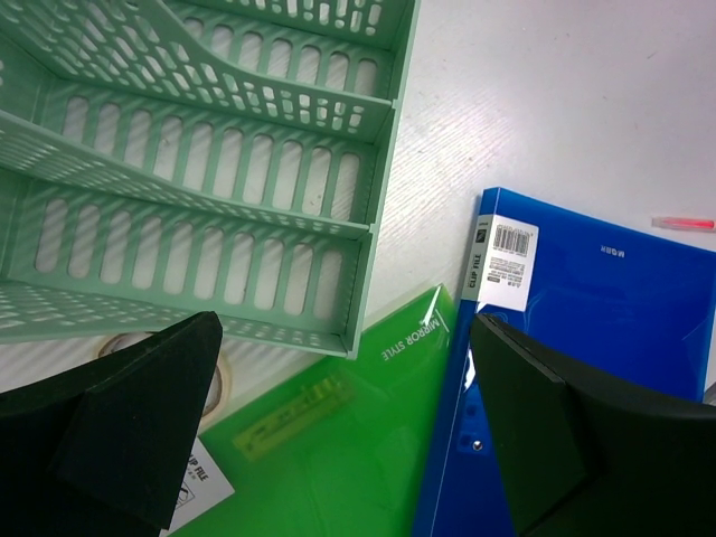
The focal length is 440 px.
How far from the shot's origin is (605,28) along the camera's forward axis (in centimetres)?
38.3

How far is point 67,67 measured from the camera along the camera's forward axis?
0.303 meters

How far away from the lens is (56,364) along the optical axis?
327 millimetres

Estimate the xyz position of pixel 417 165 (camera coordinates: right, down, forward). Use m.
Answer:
(0.047, -0.090, 0.362)

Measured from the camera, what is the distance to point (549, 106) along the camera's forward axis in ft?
1.235

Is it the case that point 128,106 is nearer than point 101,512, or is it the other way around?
point 101,512

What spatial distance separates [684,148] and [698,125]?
2.6 centimetres

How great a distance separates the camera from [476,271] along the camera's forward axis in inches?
13.69

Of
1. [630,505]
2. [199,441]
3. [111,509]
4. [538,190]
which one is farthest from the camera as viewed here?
[538,190]

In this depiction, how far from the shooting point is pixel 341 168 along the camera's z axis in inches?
13.92

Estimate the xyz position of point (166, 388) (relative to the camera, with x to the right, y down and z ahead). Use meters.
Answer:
(-0.049, 0.029, 0.109)

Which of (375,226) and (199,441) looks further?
(199,441)

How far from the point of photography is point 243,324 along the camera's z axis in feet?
1.017

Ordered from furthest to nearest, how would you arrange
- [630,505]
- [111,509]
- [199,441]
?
1. [199,441]
2. [111,509]
3. [630,505]

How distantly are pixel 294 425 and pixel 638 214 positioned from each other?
34.7 cm

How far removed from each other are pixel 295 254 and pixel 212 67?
0.474 ft

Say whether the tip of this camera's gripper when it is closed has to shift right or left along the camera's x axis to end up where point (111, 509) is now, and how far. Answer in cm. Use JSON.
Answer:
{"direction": "left", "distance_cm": 4.4}

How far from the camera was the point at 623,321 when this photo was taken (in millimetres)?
371

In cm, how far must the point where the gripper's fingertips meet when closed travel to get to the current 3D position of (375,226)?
12.7

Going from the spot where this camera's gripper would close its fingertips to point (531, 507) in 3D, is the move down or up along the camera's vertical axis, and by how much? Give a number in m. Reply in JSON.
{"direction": "down", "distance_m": 0.037}

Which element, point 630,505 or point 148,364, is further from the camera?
point 148,364

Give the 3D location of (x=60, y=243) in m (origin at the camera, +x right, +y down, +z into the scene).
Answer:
(-0.227, -0.023, 0.328)

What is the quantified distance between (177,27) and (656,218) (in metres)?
0.402

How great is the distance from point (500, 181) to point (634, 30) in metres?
0.189

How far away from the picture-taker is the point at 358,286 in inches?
11.85

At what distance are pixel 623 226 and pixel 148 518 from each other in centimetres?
41.1

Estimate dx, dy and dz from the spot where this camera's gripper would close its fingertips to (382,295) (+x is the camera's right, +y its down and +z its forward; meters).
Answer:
(0.023, 0.001, 0.208)
